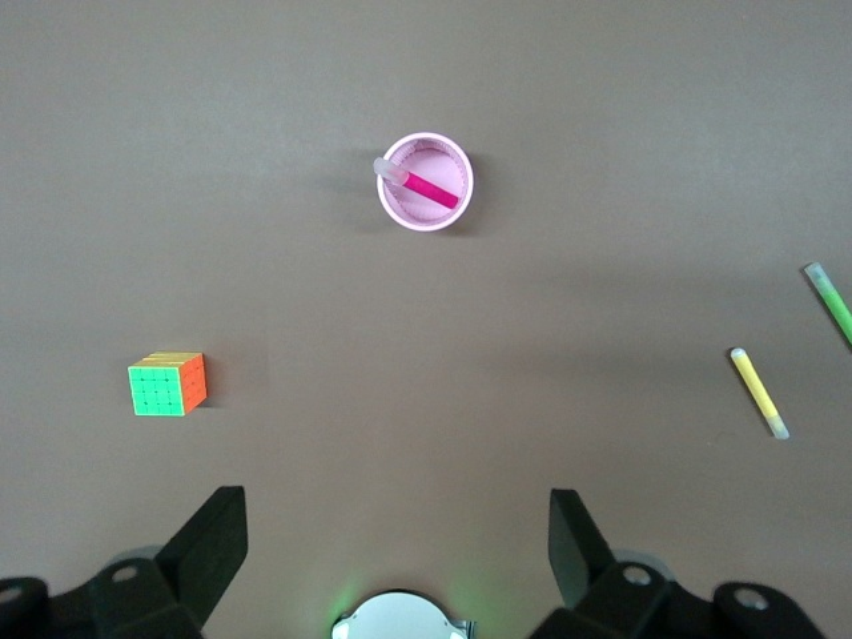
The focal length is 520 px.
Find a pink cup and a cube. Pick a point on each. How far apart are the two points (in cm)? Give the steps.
Pink cup: at (431, 172), depth ≈ 56.3 cm
Cube: at (167, 384), depth ≈ 57.9 cm
Offset across the image ≈ 37.9 cm
Depth offset = 57.9 − 56.3 = 1.6 cm
Total distance = √(offset across the image² + depth offset²) = √(37.9² + 1.6²) = 37.9 cm
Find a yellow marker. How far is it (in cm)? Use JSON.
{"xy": [759, 392], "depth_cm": 60.8}
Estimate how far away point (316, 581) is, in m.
0.705
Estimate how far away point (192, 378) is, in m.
0.604
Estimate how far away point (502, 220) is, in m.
0.580
